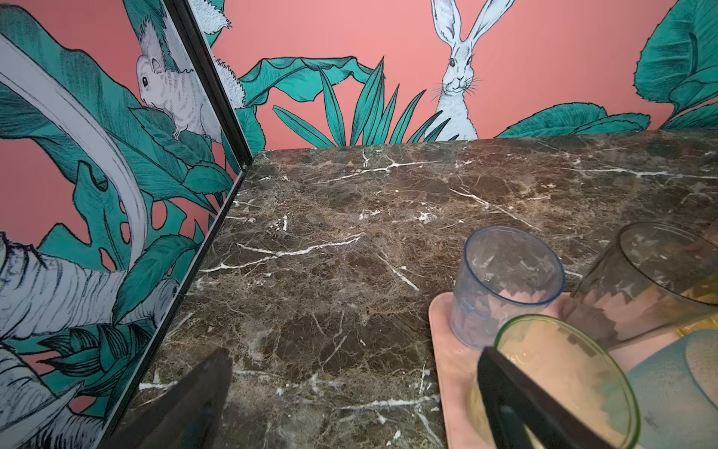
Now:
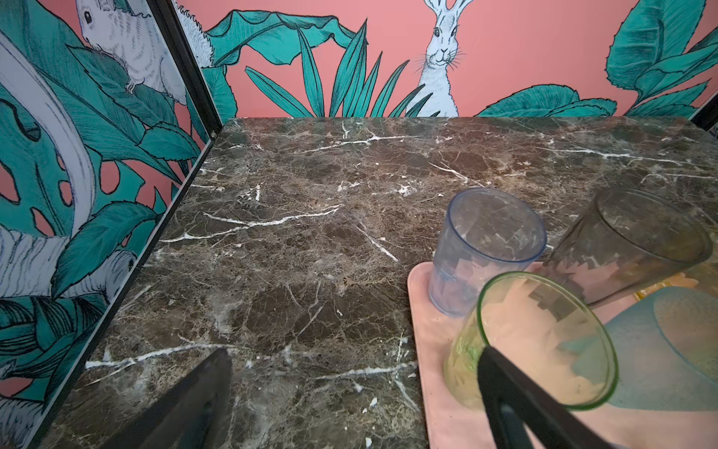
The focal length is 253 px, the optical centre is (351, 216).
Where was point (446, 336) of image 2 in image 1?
[468, 370]
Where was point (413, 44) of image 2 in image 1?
[429, 75]
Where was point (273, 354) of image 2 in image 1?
[301, 382]
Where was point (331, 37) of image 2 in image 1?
[350, 75]
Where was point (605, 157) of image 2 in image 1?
[638, 176]
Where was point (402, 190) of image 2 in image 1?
[422, 217]
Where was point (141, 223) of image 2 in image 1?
[183, 253]
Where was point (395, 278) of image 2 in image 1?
[417, 308]
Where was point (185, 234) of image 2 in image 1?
[221, 263]
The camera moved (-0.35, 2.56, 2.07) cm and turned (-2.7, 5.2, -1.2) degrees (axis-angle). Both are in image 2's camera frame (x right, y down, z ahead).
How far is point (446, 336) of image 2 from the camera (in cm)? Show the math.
Match in image 1: (468, 370)
Lens distortion: small, but non-square pixels can throw off triangulation
Depth by eye ~ 29.9 cm
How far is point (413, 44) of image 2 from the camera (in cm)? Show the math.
Match in image 1: (429, 75)
Lens distortion: small, but non-square pixels can throw off triangulation
Depth by eye ~ 52.6 cm
